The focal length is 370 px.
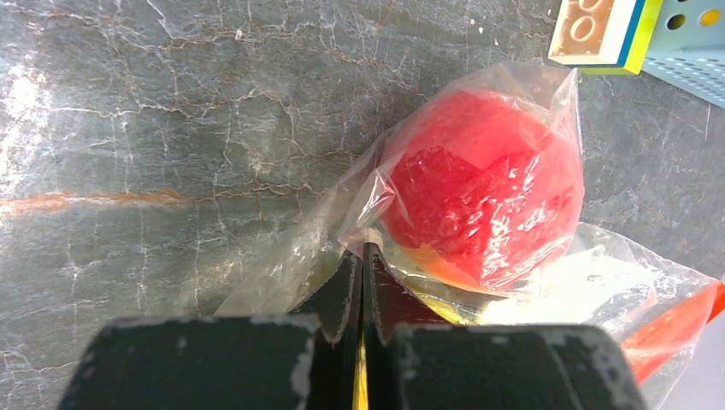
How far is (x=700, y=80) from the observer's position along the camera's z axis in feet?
0.875

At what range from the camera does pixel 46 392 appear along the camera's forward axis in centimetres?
13.2

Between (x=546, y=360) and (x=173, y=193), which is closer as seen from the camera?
(x=546, y=360)

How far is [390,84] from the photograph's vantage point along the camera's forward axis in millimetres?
170

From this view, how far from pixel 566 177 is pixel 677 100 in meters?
0.300

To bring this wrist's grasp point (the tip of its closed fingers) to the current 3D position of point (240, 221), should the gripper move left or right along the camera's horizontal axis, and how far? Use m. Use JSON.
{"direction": "left", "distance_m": 0.050}

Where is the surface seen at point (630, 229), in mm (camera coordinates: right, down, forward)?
(255, 22, 356)

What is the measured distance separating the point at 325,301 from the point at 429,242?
0.170 feet

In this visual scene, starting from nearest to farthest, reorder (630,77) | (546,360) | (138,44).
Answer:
(546,360) < (138,44) < (630,77)

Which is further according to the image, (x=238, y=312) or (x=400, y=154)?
(x=238, y=312)

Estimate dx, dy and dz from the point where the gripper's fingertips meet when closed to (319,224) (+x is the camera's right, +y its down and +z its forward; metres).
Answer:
(-0.021, -0.010, 0.022)

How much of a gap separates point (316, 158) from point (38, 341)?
0.119m

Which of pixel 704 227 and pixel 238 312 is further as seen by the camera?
pixel 704 227

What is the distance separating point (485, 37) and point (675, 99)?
0.831ft

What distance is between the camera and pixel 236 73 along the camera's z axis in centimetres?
13.5

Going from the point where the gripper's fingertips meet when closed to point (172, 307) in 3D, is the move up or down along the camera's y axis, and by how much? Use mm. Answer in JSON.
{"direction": "down", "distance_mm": 22}

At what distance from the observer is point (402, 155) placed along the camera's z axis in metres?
0.133

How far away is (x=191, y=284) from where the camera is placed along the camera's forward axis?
0.149 m

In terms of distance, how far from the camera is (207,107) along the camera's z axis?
0.437ft

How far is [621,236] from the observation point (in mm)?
350

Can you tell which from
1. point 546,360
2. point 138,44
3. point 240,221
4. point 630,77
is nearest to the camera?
point 546,360

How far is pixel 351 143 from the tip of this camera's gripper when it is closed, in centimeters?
5.1

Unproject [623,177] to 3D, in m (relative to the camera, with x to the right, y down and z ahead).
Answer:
(0.221, -0.025, 0.317)

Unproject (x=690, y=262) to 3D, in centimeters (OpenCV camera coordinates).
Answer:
(43.3, 7.6, 49.1)

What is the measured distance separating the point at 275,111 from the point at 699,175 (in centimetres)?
49.0

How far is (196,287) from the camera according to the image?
0.150 meters
